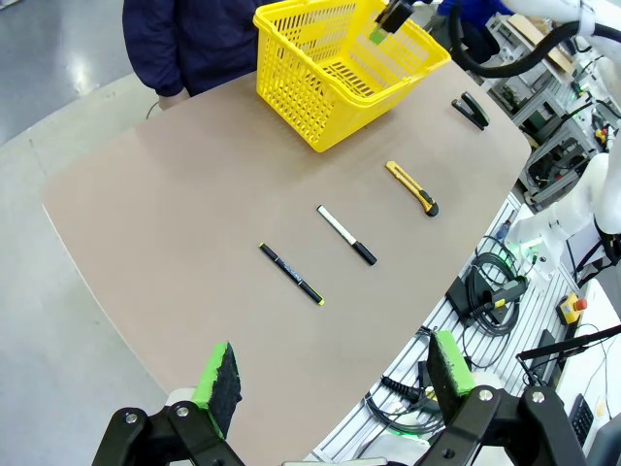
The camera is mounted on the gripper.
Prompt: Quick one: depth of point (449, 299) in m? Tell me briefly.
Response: The camera is 0.80m from point (449, 299).

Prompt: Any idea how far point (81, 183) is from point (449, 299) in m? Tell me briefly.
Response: The distance is about 0.81m.

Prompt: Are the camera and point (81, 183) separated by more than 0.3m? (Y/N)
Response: Y

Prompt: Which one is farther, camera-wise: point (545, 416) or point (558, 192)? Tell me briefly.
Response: Point (558, 192), it's more distant.

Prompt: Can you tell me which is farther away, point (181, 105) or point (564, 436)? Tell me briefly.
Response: Point (181, 105).

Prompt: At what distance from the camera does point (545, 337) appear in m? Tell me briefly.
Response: About 0.85m from the camera.

